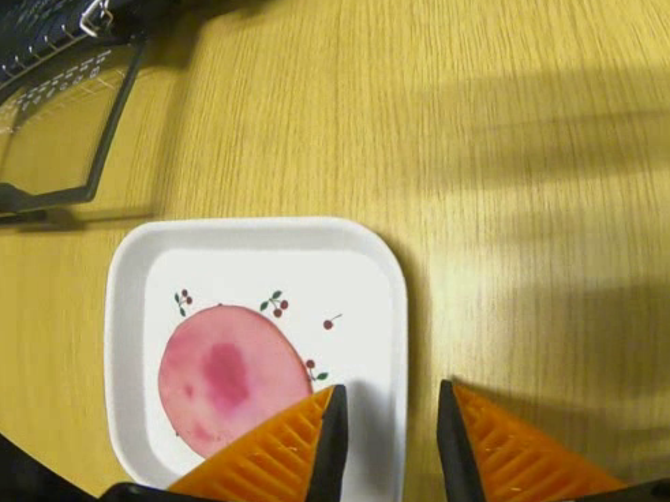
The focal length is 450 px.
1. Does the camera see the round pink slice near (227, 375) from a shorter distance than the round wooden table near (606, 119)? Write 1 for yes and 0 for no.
0
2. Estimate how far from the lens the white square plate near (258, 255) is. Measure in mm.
194 millimeters
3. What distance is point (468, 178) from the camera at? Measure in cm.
16.1 centimeters
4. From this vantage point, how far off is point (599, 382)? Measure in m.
0.134 meters
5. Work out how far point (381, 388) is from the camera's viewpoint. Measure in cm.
16.4 centimeters
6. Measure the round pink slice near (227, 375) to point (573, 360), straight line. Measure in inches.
5.6 inches
